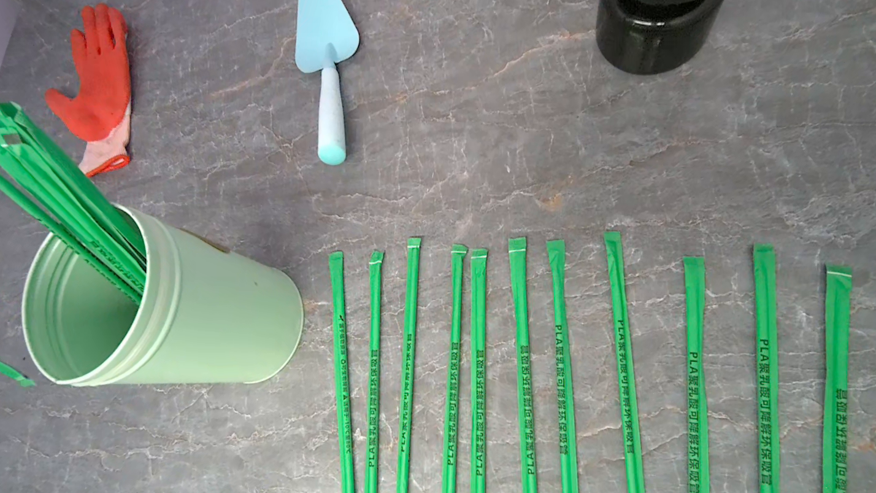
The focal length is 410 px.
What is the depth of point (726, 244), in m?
0.31
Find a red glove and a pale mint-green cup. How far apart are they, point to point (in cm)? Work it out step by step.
Red glove: pixel (96, 116), depth ~ 50.5 cm
Pale mint-green cup: pixel (214, 328), depth ~ 30.0 cm
Difference in the image plane ~ 34.4 cm
Depth difference = 50.5 - 30.0 = 20.5 cm
Straight-line distance = sqrt(difference in the image plane**2 + depth difference**2) = sqrt(34.4**2 + 20.5**2) = 40.0 cm
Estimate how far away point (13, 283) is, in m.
0.50
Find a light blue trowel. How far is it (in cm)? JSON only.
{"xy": [329, 37], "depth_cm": 43.0}
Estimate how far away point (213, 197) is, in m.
0.44
